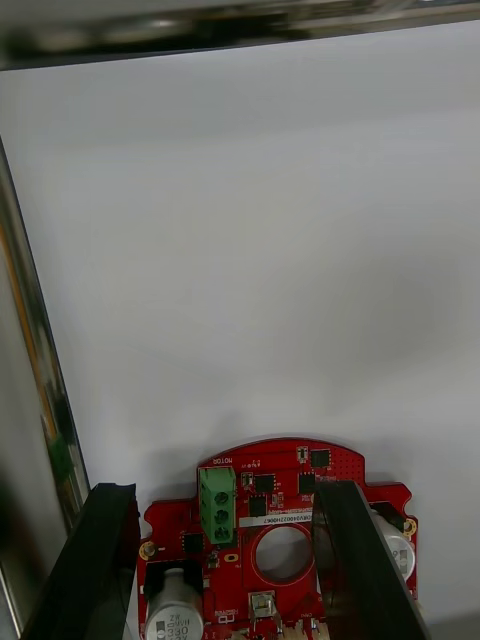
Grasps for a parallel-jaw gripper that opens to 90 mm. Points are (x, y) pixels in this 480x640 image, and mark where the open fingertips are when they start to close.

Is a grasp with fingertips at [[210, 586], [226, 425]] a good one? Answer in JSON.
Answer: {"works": false, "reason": "blocked"}

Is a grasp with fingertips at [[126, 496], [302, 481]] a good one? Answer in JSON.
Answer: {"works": true}

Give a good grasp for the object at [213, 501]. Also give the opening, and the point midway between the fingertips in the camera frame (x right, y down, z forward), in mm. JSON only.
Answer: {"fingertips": [[161, 498], [270, 492]], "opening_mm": 33, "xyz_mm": [-4, 56, 117]}

